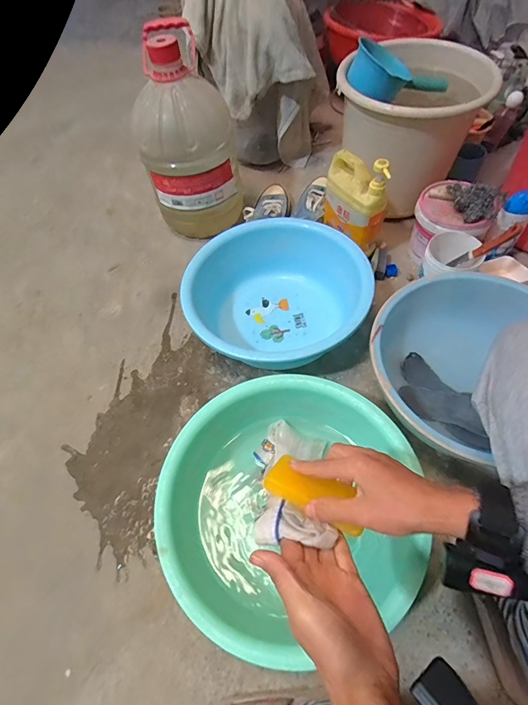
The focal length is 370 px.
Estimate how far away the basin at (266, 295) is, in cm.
76.3
